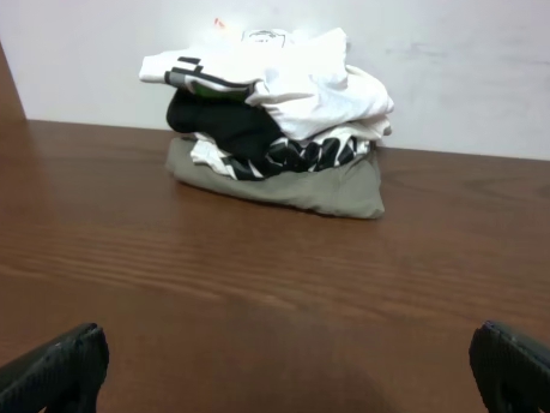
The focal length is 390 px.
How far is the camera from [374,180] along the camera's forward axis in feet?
1.468

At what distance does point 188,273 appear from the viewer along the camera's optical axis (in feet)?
1.168

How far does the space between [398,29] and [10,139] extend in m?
0.589

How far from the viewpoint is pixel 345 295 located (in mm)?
332

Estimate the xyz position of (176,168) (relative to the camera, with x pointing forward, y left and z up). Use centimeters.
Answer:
(46.8, 11.6, 4.5)

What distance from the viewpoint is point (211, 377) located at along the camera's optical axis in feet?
0.876

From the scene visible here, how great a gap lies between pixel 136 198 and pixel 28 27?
352 millimetres

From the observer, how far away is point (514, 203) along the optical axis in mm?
463

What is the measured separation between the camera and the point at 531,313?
315 millimetres

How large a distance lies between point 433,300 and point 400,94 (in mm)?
333

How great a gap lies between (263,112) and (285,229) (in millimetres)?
127

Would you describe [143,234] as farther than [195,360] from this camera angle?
Yes

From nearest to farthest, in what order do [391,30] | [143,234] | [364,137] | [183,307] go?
[183,307] < [143,234] < [364,137] < [391,30]

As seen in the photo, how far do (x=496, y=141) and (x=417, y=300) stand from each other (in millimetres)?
360

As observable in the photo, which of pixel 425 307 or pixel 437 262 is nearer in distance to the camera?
pixel 425 307

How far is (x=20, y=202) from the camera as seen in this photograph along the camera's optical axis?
0.454 m

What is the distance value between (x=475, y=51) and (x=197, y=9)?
0.382 meters

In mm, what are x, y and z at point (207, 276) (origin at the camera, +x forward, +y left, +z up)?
(352, 60, -63)

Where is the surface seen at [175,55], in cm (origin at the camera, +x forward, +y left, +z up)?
(42.8, 10.8, 16.4)

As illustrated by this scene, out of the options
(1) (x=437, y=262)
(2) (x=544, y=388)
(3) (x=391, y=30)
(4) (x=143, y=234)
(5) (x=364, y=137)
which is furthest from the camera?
(3) (x=391, y=30)

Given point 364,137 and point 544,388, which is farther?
point 364,137

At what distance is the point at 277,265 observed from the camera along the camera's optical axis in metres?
0.365

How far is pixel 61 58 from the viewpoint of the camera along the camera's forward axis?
606 mm
